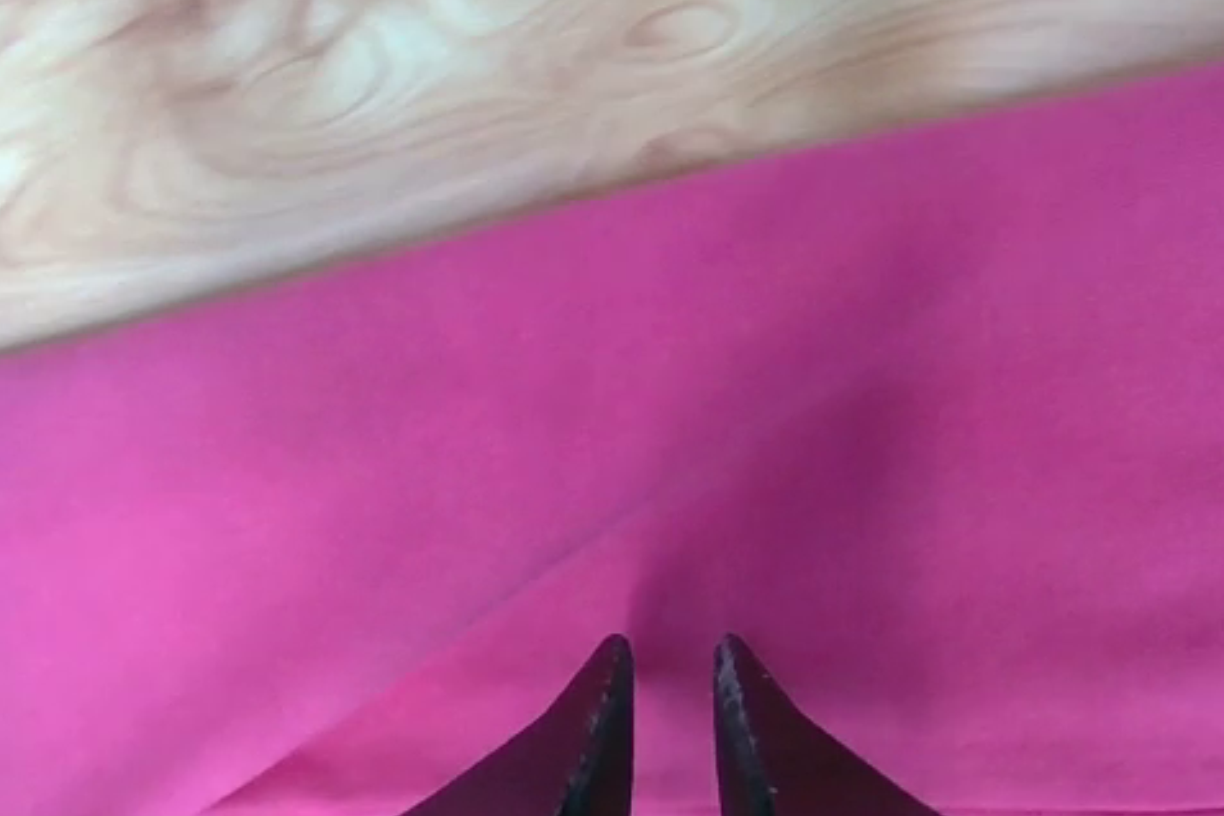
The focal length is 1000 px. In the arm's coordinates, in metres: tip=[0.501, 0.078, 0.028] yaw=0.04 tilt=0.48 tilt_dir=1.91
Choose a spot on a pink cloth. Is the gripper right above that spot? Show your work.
Pink cloth: at (1071, 427)
Where the gripper would land: (677, 650)
Offset right in the picture ≈ 0.053 m
Offset up in the picture ≈ 0.038 m
Picture right, in the arm's axes = (cos(yaw), sin(yaw)) = (cos(0.04), sin(0.04)) = (0.999, 0.040)
Picture up, in the arm's axes = (-sin(yaw), cos(yaw)) = (-0.040, 0.999)
Move = offset right × picture right + offset up × picture up = 0.053 × (0.999, 0.040) + 0.038 × (-0.040, 0.999) = (0.051, 0.040) m
Goal = tip + move = (0.501, 0.078) + (0.051, 0.040) = (0.552, 0.118) m
Distance to move = √(0.051² + 0.040²) = 0.065 m
Lined up (within 0.02 m)? 0.065 ≥ 0.02, so no
